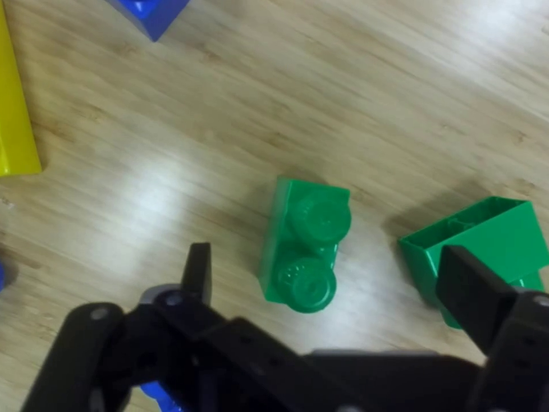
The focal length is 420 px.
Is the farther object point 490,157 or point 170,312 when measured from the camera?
point 490,157

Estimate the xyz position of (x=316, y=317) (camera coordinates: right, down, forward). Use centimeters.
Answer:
(2.5, 6.7, 25.6)

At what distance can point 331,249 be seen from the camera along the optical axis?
21.2cm

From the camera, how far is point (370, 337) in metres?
0.26

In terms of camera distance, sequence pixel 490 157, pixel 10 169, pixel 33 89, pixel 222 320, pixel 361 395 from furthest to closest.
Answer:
1. pixel 490 157
2. pixel 33 89
3. pixel 10 169
4. pixel 222 320
5. pixel 361 395

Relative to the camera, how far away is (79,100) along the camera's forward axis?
0.22 meters

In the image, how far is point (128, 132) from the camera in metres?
0.23

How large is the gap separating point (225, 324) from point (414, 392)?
0.137ft

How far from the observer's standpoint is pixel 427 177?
254 mm

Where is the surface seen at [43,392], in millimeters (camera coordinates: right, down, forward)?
(-45, 36, 79)

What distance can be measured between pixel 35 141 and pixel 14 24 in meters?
0.06

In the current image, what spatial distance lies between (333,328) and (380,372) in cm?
17.1

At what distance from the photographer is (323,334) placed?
0.26 metres

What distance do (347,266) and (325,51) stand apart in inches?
4.91

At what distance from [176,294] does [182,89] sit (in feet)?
0.48

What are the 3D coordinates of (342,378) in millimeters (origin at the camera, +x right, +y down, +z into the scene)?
(14, 35, 86)

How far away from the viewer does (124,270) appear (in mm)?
236

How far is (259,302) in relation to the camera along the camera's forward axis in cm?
24.9

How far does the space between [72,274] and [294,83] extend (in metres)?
0.17

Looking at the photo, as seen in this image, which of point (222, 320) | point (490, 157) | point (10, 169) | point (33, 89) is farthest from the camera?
point (490, 157)

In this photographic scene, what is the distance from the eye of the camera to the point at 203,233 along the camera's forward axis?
0.24 meters

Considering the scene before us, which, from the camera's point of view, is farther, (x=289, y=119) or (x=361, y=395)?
(x=289, y=119)
